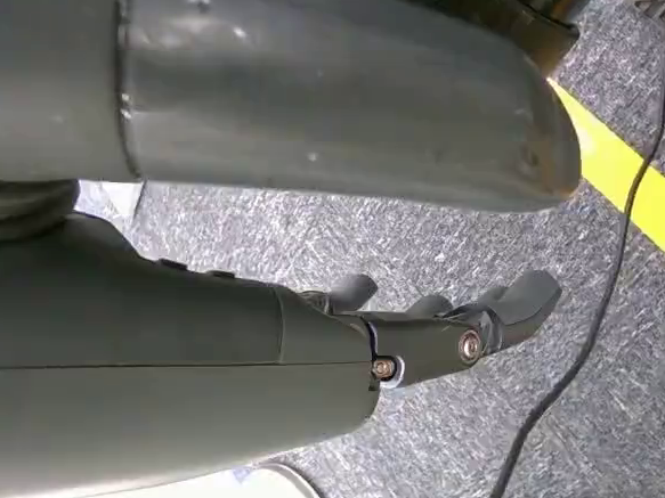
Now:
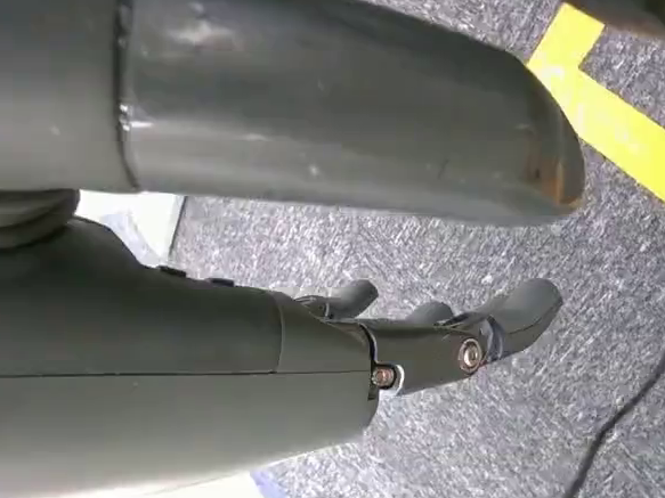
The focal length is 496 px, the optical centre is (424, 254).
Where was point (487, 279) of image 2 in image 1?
[440, 258]
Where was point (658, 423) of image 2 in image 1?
[585, 396]
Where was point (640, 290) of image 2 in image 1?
[576, 274]
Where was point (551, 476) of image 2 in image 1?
[488, 442]
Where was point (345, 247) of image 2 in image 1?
[308, 219]
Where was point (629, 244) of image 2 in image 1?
[569, 232]
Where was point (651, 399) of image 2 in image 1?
[581, 375]
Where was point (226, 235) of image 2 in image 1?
[193, 200]
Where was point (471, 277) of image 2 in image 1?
[425, 254]
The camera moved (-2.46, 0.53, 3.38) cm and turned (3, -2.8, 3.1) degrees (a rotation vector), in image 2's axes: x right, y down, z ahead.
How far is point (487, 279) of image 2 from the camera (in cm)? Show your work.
Same point in image 1: (440, 258)
Lens distortion: small
With the camera's turn undone = (440, 258) rotated by (-3, 2.8, -3.1) degrees = (465, 283)
Disparity in x = 465 - 487 = -22 px
Pixels from centre = 465 - 424 = 41 px
Depth = (focal length * move right - pixels from centre * move ahead) / disparity = (496 * (-2.46) - 41 * 3.38) / (-22) = (-1220.16 - 138.58) / (-22) = -1358.74 / (-22) = 61.8 cm
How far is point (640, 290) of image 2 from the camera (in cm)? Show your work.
Same point in image 1: (576, 274)
Lens distortion: small
With the camera's turn undone = (576, 274) rotated by (-3, 2.8, -3.1) degrees = (605, 292)
Disparity in x = 605 - 640 = -35 px
Pixels from centre = 605 - 424 = 181 px
Depth = (focal length * move right - pixels from centre * move ahead) / disparity = (496 * (-2.46) - 181 * 3.38) / (-35) = (-1220.16 - 611.78) / (-35) = -1831.94 / (-35) = 52.3 cm
